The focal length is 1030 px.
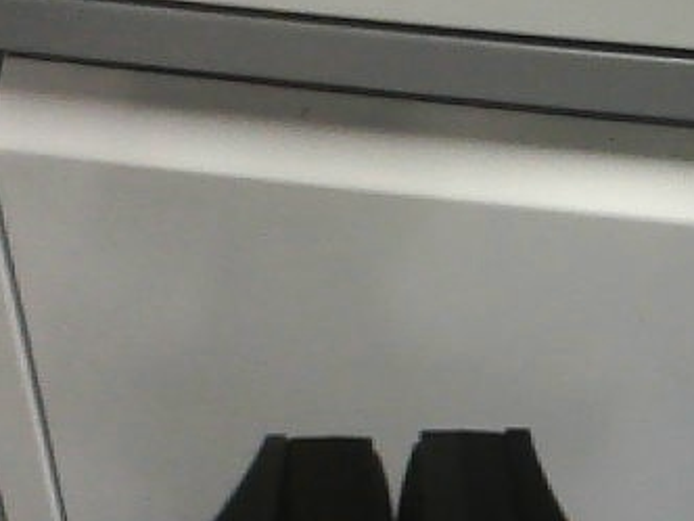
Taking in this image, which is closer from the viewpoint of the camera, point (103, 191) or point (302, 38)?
point (302, 38)

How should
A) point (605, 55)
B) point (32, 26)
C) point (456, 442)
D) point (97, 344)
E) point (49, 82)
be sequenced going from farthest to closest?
point (97, 344) > point (49, 82) > point (32, 26) > point (605, 55) > point (456, 442)

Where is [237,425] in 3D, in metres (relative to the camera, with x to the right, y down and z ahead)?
(-0.034, 0.052, 0.325)

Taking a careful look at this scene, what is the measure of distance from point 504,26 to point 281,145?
6.9cm

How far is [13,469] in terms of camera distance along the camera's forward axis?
35.6cm

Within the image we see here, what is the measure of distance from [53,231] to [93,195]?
1.9 cm

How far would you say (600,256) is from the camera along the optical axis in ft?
0.872

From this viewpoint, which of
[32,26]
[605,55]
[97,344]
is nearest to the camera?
[605,55]

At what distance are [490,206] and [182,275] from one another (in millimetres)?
90

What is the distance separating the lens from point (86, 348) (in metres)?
0.317

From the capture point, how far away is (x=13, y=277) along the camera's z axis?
307mm

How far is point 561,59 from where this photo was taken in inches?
9.27

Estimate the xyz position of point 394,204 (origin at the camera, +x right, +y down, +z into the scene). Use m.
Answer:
(0.012, -0.015, 0.267)

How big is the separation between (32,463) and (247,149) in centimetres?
14.9

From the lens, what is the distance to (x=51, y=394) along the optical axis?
33.2 cm

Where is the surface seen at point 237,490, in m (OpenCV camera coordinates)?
(-0.011, 0.023, 0.104)

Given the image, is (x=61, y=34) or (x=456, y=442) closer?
(x=456, y=442)

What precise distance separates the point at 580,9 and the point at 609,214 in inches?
2.22

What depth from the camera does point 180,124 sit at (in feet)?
0.891

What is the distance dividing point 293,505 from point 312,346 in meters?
0.201

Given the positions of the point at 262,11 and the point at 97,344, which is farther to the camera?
the point at 97,344

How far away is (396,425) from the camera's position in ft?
1.029

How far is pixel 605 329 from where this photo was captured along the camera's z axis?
11.00 inches
